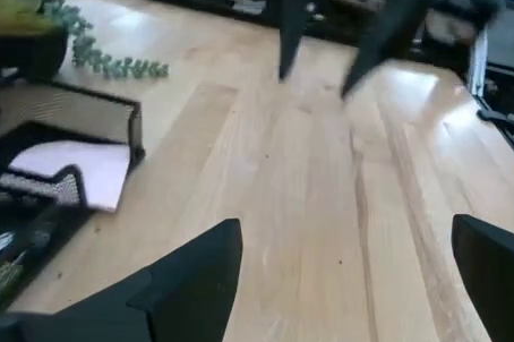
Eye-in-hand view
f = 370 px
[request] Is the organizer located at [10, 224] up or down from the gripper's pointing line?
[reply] down
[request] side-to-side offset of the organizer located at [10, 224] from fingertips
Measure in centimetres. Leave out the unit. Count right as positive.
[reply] -18.8
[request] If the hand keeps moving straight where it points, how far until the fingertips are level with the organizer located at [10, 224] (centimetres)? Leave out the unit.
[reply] 9.3
